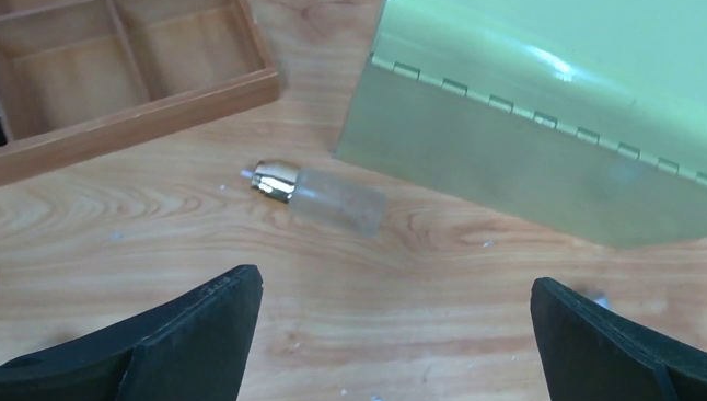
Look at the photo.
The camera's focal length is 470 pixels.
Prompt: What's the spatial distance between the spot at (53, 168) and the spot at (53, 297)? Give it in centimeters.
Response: Approximately 9.3 centimeters.

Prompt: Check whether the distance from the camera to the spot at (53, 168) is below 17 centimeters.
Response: No

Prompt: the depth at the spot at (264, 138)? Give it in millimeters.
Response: 390 millimeters, roughly.

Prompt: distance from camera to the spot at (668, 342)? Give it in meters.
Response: About 0.086 meters.

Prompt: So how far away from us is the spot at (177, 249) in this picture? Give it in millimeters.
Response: Depth: 364 millimeters.

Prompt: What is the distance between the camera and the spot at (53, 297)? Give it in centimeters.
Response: Somewhere near 34.7 centimeters.

